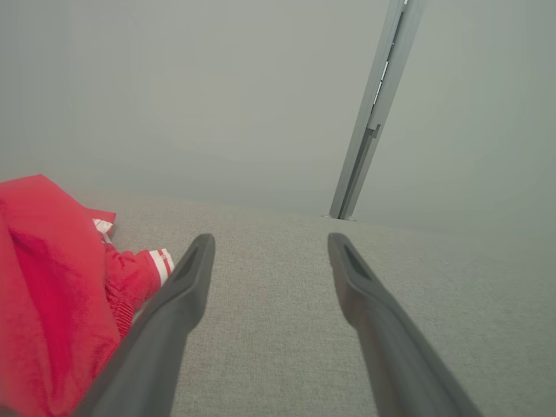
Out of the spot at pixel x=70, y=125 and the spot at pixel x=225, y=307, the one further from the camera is the spot at pixel x=70, y=125.
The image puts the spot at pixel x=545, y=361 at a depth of 25.8 cm.
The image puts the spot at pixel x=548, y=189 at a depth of 79.8 cm.
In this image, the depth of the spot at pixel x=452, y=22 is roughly 64.1 cm.
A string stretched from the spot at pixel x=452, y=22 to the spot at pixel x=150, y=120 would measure 72.0 cm.
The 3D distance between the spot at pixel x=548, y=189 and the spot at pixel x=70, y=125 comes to 127.4 cm.
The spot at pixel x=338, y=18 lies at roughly 62.4 cm from the camera.
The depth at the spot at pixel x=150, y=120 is 66.6 cm.
